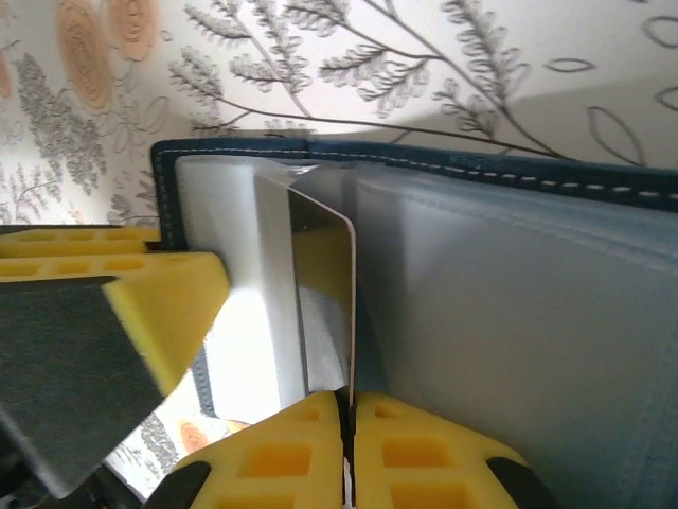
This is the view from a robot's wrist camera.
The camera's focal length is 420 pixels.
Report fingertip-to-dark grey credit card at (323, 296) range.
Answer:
2.8 cm
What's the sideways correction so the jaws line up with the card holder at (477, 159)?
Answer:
right: 2.4 cm
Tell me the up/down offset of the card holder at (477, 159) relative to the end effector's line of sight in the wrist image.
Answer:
up: 5.5 cm
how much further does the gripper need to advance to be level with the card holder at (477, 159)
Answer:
0.7 cm
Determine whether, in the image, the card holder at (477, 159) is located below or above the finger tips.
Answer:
above
